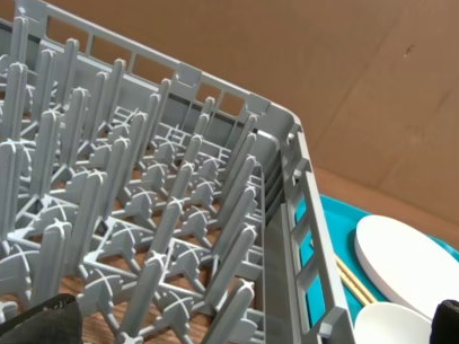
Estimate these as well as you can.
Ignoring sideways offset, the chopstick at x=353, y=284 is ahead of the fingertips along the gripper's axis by 23.4 centimeters.
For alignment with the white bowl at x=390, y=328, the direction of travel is right.
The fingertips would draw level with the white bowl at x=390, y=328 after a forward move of 16.6 centimeters.
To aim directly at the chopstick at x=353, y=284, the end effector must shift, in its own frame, down.
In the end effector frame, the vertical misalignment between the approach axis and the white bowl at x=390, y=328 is 18.8 centimeters down.
